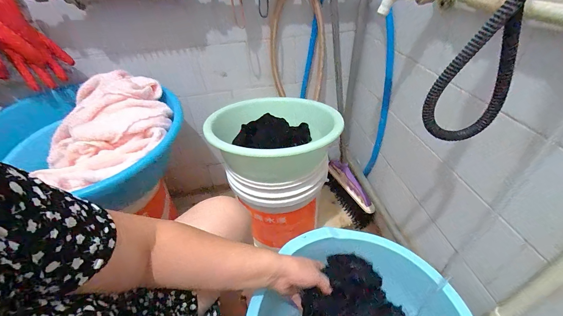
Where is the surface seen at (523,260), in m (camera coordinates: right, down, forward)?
(0.380, 0.160, 0.402)

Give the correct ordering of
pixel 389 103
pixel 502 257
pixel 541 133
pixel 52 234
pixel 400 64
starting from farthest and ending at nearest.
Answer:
pixel 389 103, pixel 400 64, pixel 502 257, pixel 541 133, pixel 52 234

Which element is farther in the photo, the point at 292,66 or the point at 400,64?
the point at 292,66

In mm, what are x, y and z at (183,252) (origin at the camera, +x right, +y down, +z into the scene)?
(-138, 133, 360)

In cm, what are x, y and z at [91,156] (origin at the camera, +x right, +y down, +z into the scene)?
(-40.3, -0.3, 54.3)

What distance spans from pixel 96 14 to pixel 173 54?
19.0 centimetres

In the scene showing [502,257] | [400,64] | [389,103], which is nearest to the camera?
[502,257]

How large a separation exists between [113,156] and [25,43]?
415 mm

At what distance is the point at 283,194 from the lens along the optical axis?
0.664 meters

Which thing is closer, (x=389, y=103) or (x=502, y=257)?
(x=502, y=257)

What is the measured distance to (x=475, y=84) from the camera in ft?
1.460

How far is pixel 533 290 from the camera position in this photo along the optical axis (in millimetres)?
371

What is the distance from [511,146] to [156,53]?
0.840 meters

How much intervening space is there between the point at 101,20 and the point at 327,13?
0.592m

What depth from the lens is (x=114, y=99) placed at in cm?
61.3

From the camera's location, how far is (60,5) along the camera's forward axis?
0.606m

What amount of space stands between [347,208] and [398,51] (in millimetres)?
609

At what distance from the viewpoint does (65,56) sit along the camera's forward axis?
0.694 metres

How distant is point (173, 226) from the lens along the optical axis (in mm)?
363

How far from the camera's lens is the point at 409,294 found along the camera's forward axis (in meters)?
0.498

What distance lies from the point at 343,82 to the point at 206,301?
0.708 meters

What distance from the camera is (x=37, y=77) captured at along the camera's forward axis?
0.677 metres
